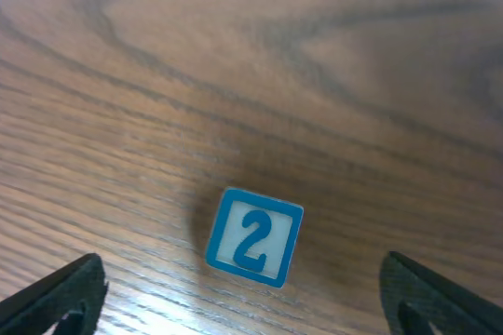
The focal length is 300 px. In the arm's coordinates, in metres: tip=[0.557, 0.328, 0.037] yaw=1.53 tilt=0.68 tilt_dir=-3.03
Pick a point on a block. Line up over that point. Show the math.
Block: at (251, 245)
Going straight down, the gripper lands at: (240, 273)
Error right in the image: about 0.004 m
Error up in the image: about 0.009 m
Image right, in the arm's axes = (cos(yaw), sin(yaw)) = (cos(1.53), sin(1.53)) = (0.041, 0.999)
Image up, in the arm's axes = (-sin(yaw), cos(yaw)) = (-0.999, 0.041)
Move = error right * image right + error up * image up = 0.004 * (0.041, 0.999) + 0.009 * (-0.999, 0.041) = (-0.009, 0.004) m
New position = tip + move = (0.557, 0.328) + (-0.009, 0.004) = (0.548, 0.332) m
Distance to move = sqrt((-0.009)^2 + 0.004^2) = 0.010 m
Lined up before the move (within 0.02 m)? 0.010 < 0.02, so yes
